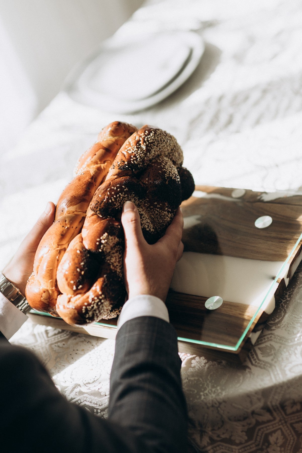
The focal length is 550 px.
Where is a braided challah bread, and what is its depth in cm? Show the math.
Location: (103, 228)
Edge pixels: (54, 312), (170, 136)
Span in pixels = √((170 - 54)² + (312 - 136)²) = 211 px
Physical span ≈ 28.5 cm
Depth = focal length · physical span / span in pixels = 550 · 28.5 / 211 = 74.3 cm
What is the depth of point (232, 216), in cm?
86.1
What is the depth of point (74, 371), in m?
0.76
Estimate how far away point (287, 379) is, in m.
0.65
